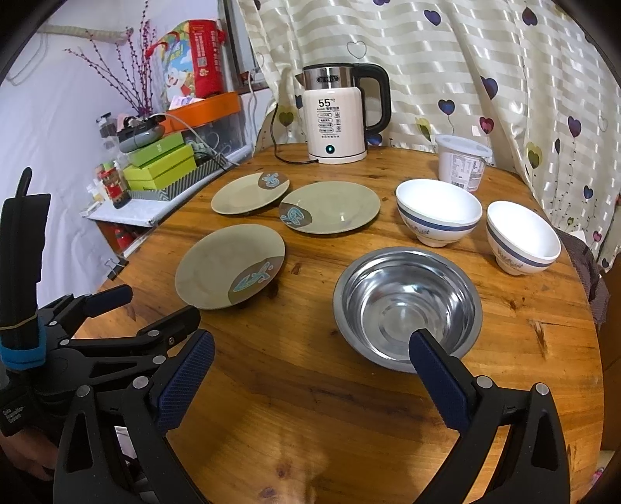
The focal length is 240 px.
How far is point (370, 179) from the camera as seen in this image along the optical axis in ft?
1.414

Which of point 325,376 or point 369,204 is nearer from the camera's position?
point 325,376

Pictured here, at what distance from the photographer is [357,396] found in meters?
0.166

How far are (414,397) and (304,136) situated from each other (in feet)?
2.365

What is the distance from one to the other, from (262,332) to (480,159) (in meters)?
0.433

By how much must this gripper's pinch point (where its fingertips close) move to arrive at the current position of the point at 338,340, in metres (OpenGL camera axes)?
(0.024, -0.033, -0.077)

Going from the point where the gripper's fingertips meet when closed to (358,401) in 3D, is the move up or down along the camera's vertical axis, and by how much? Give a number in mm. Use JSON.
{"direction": "down", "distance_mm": 72}

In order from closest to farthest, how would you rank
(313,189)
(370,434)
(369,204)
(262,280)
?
(370,434) → (262,280) → (369,204) → (313,189)

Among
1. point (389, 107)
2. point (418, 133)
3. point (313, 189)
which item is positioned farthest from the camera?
point (418, 133)

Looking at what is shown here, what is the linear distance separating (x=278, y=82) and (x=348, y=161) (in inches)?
11.97

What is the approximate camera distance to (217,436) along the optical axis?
0.486ft

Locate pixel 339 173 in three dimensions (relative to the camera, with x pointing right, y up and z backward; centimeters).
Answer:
(6.1, 18.4, -46.5)

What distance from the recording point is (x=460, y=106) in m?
0.434

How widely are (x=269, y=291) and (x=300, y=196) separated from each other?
18.3 centimetres

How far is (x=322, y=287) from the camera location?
0.254 m

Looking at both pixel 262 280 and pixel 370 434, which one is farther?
pixel 262 280

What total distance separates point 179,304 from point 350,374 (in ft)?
0.706

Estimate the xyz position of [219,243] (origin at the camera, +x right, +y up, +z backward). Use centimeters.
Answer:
(-12.9, 2.8, -32.1)

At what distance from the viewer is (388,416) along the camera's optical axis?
0.149 metres

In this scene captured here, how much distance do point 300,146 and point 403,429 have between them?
2.320 feet

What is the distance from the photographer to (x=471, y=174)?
337 mm

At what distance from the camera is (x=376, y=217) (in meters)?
0.335

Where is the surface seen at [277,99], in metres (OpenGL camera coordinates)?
(-0.089, 0.445, -0.531)

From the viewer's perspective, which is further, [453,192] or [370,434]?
[453,192]

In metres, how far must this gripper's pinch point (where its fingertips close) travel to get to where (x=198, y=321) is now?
0.085

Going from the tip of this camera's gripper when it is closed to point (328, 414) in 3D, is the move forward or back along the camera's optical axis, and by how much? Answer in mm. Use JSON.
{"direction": "forward", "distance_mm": 29}

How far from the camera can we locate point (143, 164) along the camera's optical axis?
1.563 feet
